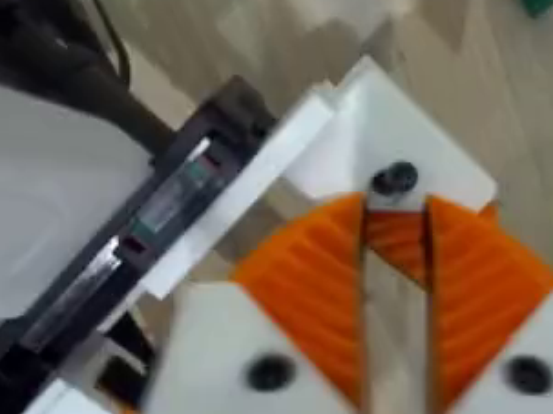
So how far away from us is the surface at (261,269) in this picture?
The surface at (261,269) sits about 16.7 cm away.
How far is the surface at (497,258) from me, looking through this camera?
It's about 15.7 cm away.
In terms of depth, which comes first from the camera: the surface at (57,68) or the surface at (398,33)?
The surface at (57,68) is the nearer one.
